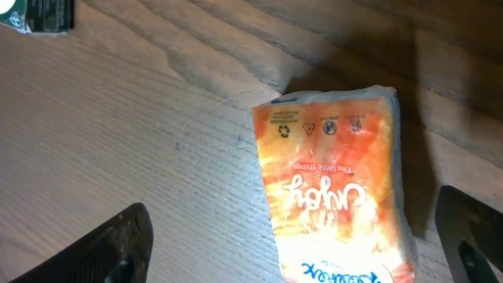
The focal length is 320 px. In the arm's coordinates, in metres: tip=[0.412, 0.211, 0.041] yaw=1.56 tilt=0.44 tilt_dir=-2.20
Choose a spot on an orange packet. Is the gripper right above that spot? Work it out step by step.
Orange packet: at (327, 132)
Spot straight below the gripper: (301, 197)
Error right in the picture ≈ 0.008 m
Error up in the picture ≈ 0.024 m
Picture right, in the arm's axes = (cos(yaw), sin(yaw)) = (cos(1.56), sin(1.56)) = (0.011, 1.000)
Picture up, in the arm's axes = (-sin(yaw), cos(yaw)) = (-1.000, 0.011)
Move = error right × picture right + error up × picture up = 0.008 × (0.011, 1.000) + 0.024 × (-1.000, 0.011) = (-0.024, 0.008) m
Target = tip + move = (0.412, 0.211) + (-0.024, 0.008) = (0.388, 0.219) m
Length of the move = √((-0.024)² + 0.008²) = 0.025 m
Lined up (within 0.02 m)? 0.025 ≥ 0.02, so no
